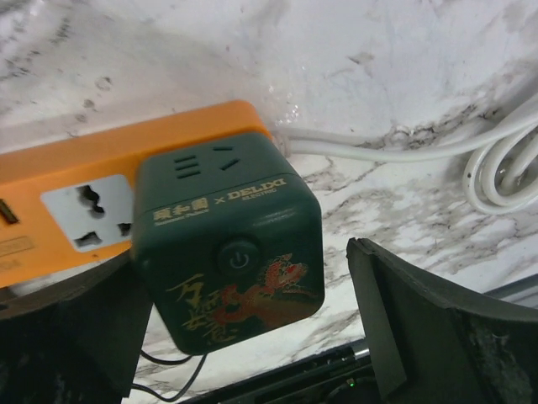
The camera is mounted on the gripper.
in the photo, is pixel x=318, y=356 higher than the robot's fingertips No.
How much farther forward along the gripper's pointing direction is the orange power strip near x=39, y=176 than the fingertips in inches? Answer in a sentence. To be level with the orange power strip near x=39, y=176, the gripper must still advance 0.4 inches.
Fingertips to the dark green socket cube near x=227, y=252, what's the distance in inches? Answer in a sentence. Right now, the dark green socket cube near x=227, y=252 is 2.3 inches from the gripper tips.
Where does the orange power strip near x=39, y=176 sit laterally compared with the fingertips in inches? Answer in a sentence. For the fingers to line up with the orange power strip near x=39, y=176, the hand should shift 3.3 inches to the left.
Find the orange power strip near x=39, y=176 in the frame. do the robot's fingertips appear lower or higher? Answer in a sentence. The robot's fingertips are lower in the frame.
